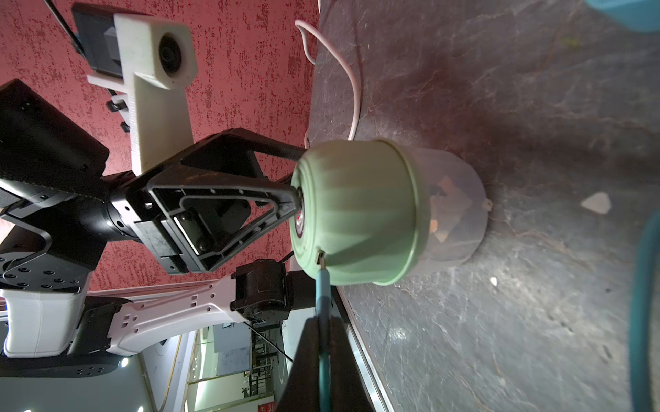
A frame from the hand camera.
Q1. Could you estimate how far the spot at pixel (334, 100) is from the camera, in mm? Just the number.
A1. 394

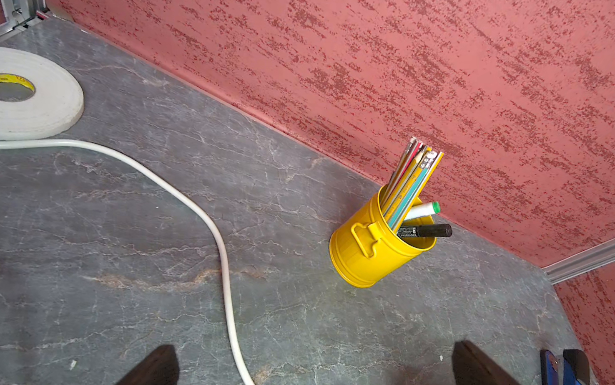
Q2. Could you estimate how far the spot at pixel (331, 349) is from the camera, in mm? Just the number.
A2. 329

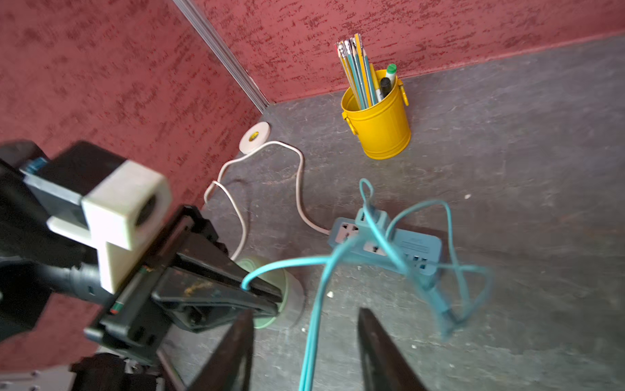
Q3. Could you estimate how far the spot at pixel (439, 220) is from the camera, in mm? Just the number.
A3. 337

